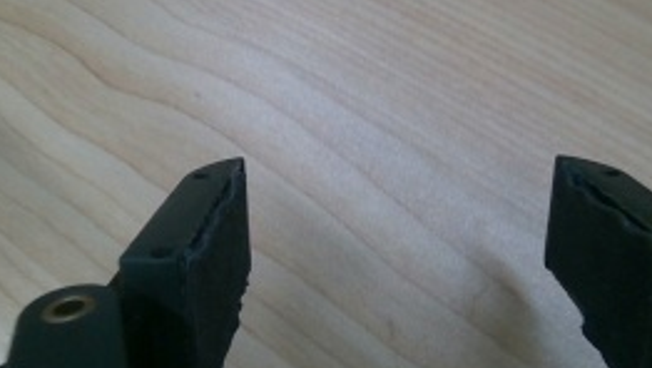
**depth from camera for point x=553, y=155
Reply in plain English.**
The range from the camera to point x=553, y=155 is 12.8 cm.

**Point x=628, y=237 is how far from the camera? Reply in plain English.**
Point x=628, y=237 lies at roughly 7.1 cm from the camera.

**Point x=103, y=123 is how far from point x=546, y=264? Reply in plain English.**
The distance of point x=546, y=264 from point x=103, y=123 is about 11.1 cm.

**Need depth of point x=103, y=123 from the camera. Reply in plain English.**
From where the picture was taken, point x=103, y=123 is about 13.9 cm away.

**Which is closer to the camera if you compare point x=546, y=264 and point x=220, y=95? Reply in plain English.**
Between point x=220, y=95 and point x=546, y=264, the nearer to the camera turns out to be point x=546, y=264.

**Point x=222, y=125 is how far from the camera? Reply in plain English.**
The estimated depth of point x=222, y=125 from the camera is 13.7 cm.

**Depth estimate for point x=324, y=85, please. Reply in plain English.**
The scene depth at point x=324, y=85 is 14.0 cm.

